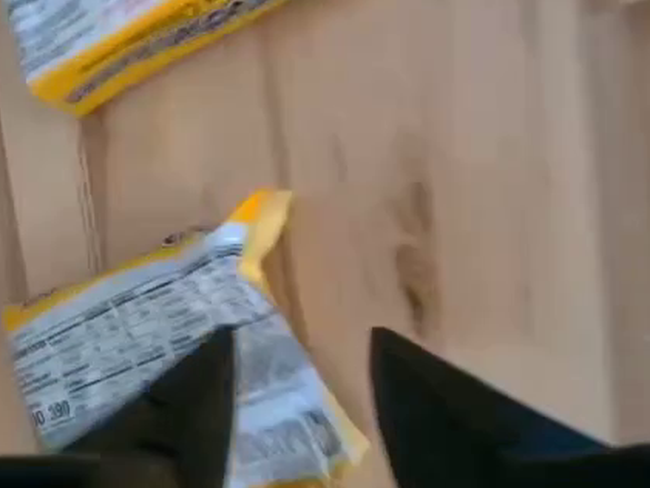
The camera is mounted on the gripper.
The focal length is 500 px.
Input: How big is the sideways gap from the hand to the packet located at (102, 334), and which way, in cm? Positive means right.
Output: -6.5
Input: What's the approach distance from the fingertips to the packet located at (102, 334), in cm?
Output: 5.7
